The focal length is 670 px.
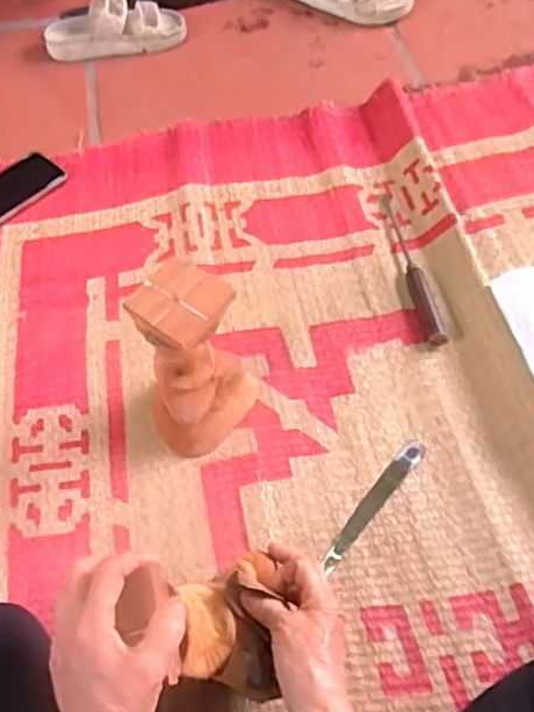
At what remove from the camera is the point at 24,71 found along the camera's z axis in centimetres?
103.6

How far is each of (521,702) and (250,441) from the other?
338 millimetres

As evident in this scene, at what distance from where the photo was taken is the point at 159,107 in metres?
1.02

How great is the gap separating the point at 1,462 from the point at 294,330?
35.7 cm

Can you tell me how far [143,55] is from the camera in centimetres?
106.1

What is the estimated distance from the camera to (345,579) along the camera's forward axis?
2.111 ft

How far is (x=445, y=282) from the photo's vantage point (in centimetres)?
80.7

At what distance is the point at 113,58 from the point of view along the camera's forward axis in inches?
41.52

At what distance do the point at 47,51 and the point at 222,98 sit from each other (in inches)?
11.80

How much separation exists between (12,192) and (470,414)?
657 millimetres

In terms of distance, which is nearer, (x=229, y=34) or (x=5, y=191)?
(x=5, y=191)

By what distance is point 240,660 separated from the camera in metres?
0.55

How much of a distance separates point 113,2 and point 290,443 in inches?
29.96

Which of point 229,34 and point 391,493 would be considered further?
point 229,34

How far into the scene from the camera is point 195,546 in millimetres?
664

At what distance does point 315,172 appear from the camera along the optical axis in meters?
0.92

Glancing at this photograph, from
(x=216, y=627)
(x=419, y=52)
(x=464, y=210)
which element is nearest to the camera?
(x=216, y=627)

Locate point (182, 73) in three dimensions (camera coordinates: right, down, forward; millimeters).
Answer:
(-135, -451, 1051)

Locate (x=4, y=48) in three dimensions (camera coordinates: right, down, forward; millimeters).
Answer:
(-433, -507, 1072)

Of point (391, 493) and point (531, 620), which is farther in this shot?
point (391, 493)

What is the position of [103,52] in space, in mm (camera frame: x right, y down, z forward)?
(-261, -484, 1045)

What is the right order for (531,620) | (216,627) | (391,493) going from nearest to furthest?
(216,627) → (531,620) → (391,493)

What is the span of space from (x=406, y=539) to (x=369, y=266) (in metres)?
0.34
